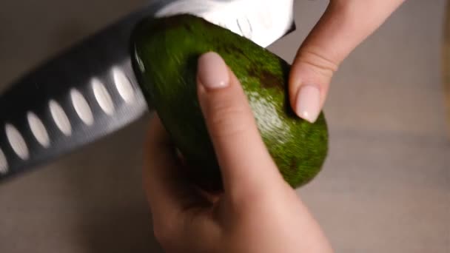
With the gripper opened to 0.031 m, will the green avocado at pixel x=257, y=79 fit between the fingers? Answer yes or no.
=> no
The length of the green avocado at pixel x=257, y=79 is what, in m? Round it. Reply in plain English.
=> The estimated length of the green avocado at pixel x=257, y=79 is 0.11 m.
